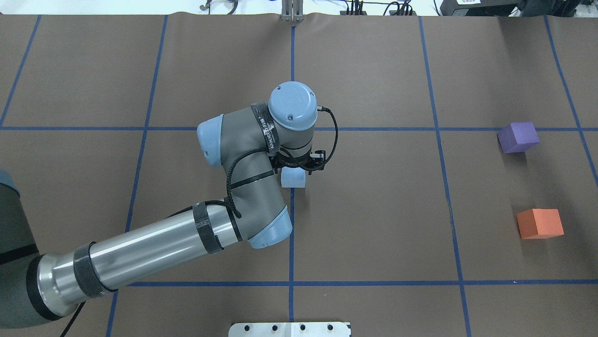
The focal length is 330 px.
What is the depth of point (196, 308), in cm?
73.6
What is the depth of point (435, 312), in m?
0.738
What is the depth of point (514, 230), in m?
0.807
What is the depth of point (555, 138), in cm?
89.8
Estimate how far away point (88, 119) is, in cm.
89.8
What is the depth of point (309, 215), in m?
0.820
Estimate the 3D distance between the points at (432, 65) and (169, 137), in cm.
79.0
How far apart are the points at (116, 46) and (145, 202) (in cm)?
51.2
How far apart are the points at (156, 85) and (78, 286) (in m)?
0.641
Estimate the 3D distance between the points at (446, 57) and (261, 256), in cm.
78.7
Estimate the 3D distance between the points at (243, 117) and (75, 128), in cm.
64.5
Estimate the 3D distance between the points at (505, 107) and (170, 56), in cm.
98.5
